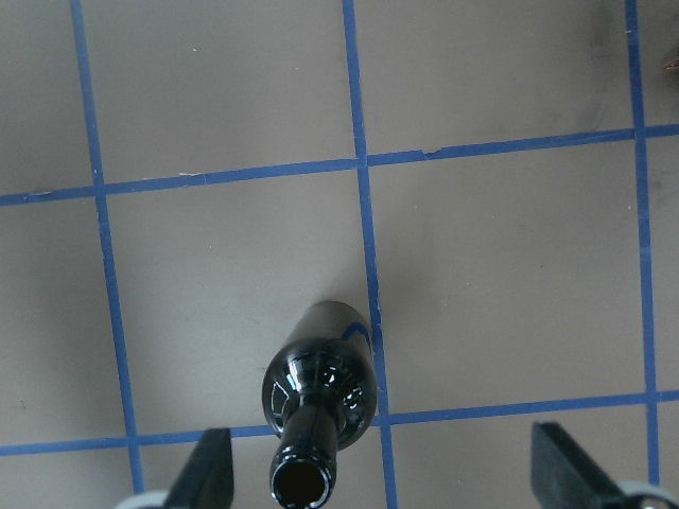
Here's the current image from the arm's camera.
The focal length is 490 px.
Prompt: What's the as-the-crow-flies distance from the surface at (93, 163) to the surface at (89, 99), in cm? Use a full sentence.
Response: Taking depth into account, the surface at (93, 163) and the surface at (89, 99) are 5.8 centimetres apart.

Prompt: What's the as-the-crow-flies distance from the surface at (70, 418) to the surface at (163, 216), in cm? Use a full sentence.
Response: Taking depth into account, the surface at (70, 418) and the surface at (163, 216) are 21.5 centimetres apart.

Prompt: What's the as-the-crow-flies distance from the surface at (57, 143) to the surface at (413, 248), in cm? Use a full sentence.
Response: Taking depth into account, the surface at (57, 143) and the surface at (413, 248) are 33.7 centimetres apart.

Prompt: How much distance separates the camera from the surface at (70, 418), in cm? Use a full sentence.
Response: The surface at (70, 418) sits 46.6 centimetres from the camera.

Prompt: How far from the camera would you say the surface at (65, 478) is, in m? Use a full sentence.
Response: The distance between the lens and the surface at (65, 478) is 0.471 metres.

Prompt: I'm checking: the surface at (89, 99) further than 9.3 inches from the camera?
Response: yes

